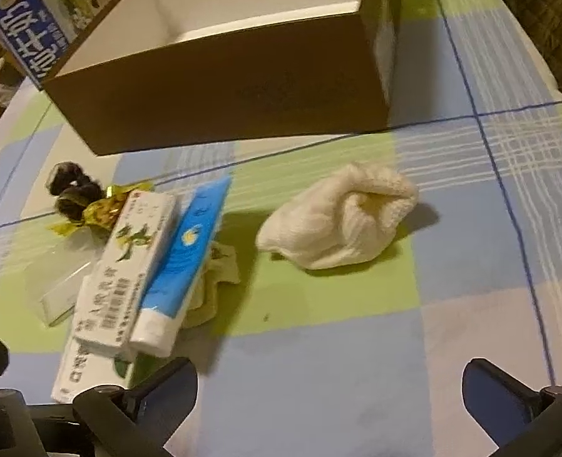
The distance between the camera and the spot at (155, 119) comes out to 444 millimetres.
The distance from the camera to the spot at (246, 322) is 324 millimetres.
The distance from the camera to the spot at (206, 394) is 300 millimetres.
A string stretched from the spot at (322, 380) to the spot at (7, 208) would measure 477 millimetres.
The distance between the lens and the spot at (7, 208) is 536 millimetres.
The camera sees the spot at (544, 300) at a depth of 258 millimetres.
